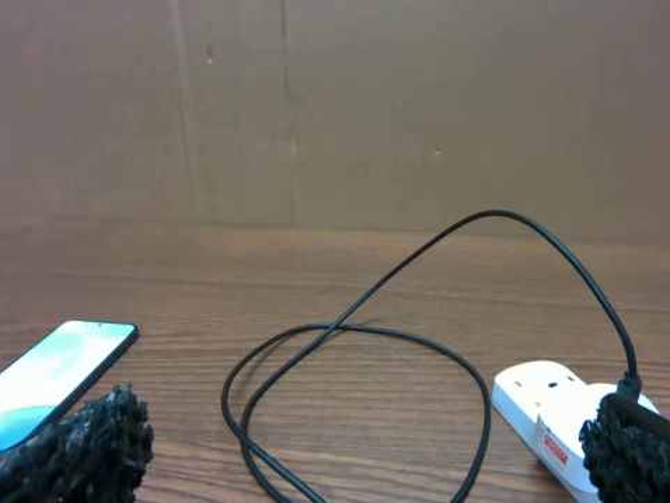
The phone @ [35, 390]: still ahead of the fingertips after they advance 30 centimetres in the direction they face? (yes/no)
no

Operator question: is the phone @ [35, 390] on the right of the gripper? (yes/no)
no

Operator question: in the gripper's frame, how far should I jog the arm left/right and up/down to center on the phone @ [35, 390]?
left: 26.1 centimetres, then down: 17.0 centimetres

